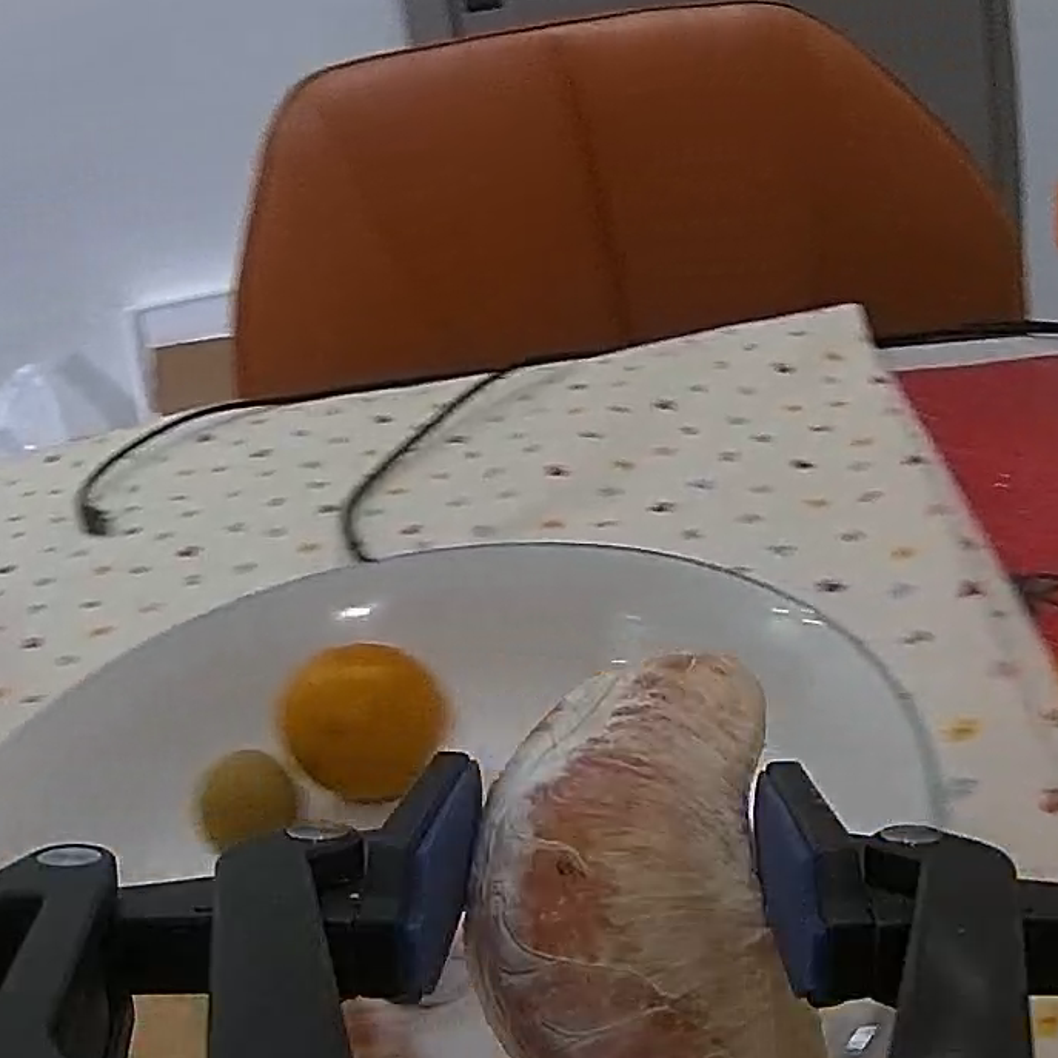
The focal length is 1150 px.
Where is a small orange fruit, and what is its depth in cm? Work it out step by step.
Position in the image: (364, 709)
Edges: (313, 780), (408, 655)
Apparent size = sqrt((408 - 313)^2 + (780 - 655)^2) = 157 px
Actual size: about 3.6 cm
Depth = focal length * actual size / apparent size = 1150 * 3.6 / 157 = 26.4 cm
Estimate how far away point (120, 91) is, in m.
1.576
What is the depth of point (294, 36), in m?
1.562
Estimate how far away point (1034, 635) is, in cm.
28.8
